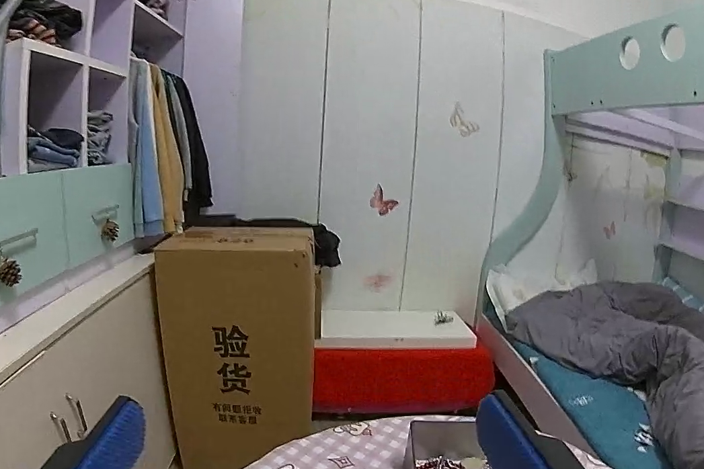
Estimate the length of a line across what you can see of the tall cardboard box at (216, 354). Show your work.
Real size ≈ 44.6 cm
Endpoints: (163, 354), (313, 354)
Size in pixels = 313 - 163 = 150 px
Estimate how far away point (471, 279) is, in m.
1.82
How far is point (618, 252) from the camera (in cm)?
173.1
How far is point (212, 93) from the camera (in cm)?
152.8
